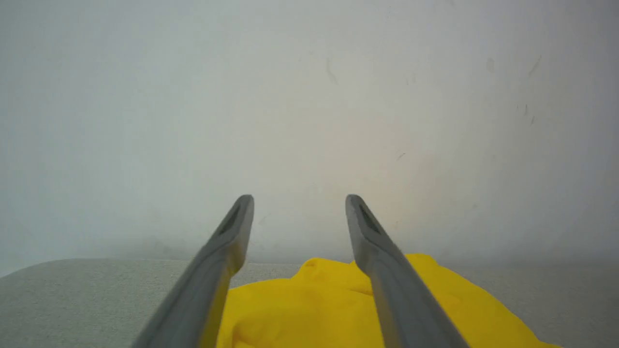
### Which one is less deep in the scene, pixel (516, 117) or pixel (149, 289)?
pixel (149, 289)

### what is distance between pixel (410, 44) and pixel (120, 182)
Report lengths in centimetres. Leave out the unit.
45.8

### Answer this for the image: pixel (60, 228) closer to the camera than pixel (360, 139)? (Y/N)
N

